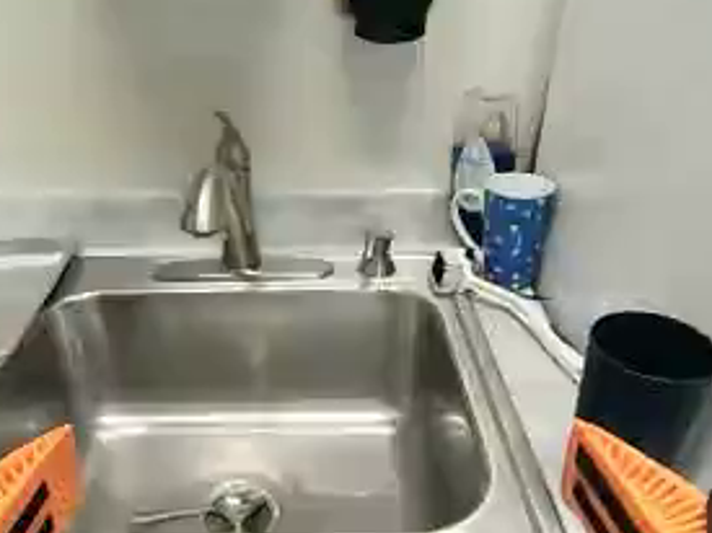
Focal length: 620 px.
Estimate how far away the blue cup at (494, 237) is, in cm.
78.2
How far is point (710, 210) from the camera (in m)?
0.46
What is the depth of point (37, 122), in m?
0.86
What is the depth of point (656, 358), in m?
0.48
